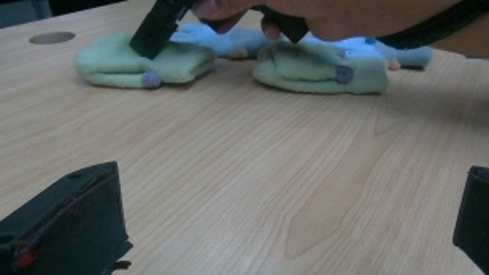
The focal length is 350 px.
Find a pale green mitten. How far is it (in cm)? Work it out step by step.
Location: (110, 65)
Endpoints: (75, 58), (211, 64)
Size in the image = √((211 - 75)² + (64 - 58)²) = 136 px
Real size ≈ 11.5 cm
Depth = focal length · real size / size in the image = 350 · 11.5 / 136 = 29.6 cm
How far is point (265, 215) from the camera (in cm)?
17.8
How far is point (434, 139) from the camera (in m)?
0.243
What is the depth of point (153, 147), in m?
0.226
